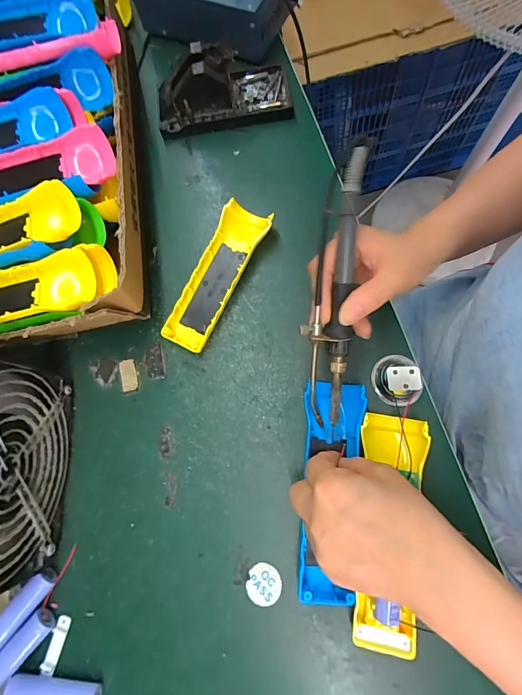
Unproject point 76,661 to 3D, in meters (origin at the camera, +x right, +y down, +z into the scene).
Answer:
(-0.139, 0.232, 0.327)

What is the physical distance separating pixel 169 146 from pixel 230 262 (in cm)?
18.2

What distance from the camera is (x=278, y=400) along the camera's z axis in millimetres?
346

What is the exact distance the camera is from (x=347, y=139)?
928 millimetres

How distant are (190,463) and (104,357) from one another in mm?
130

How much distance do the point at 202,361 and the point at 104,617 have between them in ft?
0.68

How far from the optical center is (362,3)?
638mm

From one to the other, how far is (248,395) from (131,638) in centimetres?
19.9

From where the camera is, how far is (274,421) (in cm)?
34.3

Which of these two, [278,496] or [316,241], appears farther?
[316,241]

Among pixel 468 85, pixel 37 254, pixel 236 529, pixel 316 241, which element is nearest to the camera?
pixel 37 254

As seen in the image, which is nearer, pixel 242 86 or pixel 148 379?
pixel 148 379

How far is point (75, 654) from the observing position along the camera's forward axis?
327 mm

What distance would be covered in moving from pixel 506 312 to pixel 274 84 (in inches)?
14.77

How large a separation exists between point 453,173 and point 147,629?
1.38 meters

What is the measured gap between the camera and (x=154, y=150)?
41.3 centimetres

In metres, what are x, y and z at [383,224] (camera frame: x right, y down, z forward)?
(0.399, -0.404, 1.133)

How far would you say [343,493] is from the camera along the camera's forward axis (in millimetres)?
239

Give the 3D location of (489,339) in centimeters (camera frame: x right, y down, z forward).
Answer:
(14.4, -0.7, 23.0)

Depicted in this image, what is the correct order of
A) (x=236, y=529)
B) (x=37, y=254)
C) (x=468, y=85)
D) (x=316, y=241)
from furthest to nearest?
(x=468, y=85), (x=316, y=241), (x=236, y=529), (x=37, y=254)

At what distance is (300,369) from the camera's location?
1.145ft

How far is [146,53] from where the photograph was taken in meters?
0.44
